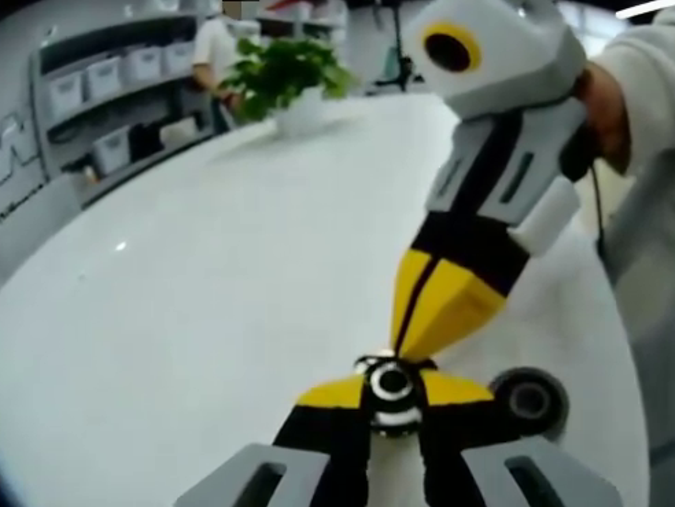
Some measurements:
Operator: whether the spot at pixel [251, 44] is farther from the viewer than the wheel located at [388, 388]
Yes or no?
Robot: Yes
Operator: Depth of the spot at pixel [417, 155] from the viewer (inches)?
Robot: I'd estimate 17.7 inches.
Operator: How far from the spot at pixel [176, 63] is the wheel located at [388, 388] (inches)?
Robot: 96.0 inches
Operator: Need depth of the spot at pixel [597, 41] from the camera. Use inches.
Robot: Its depth is about 88.9 inches.
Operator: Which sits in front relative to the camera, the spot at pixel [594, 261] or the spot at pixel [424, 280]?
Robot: The spot at pixel [424, 280] is nearer the lens.
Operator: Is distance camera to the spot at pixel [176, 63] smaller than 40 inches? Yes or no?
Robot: No
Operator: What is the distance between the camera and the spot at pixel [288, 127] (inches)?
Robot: Approximately 29.0 inches.
